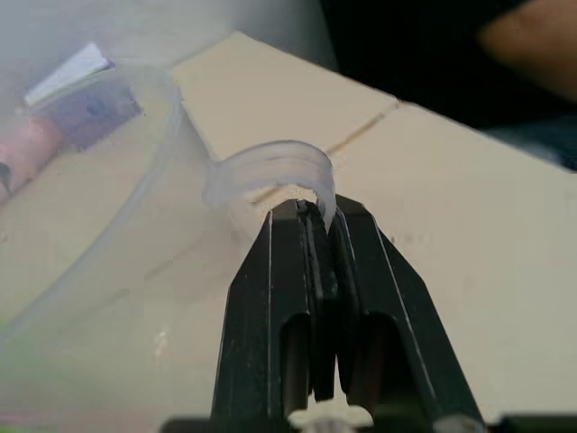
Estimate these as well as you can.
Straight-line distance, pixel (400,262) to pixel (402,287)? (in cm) Pixel (400,262) and pixel (402,287) are 0.5cm apart.
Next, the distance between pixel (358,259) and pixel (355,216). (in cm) Taking depth into account, pixel (358,259) and pixel (355,216) are 1.2cm apart.
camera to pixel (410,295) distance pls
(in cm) Looking through the camera, pixel (410,295) is about 6.0cm away.
